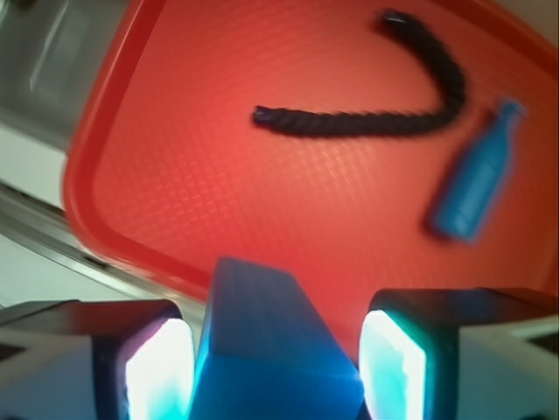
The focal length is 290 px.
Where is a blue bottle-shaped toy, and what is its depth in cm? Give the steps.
Pixel: (477, 183)
Opposite edges: (462, 158), (504, 179)
Size in the image = √((504 - 462)² + (179 - 158)²) = 47 px
Physical size ≈ 3.5 cm
Distance = focal length · physical size / size in the image = 290 · 3.5 / 47 = 21.6 cm
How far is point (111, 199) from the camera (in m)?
0.226
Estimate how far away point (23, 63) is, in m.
0.221
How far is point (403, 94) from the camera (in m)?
0.221
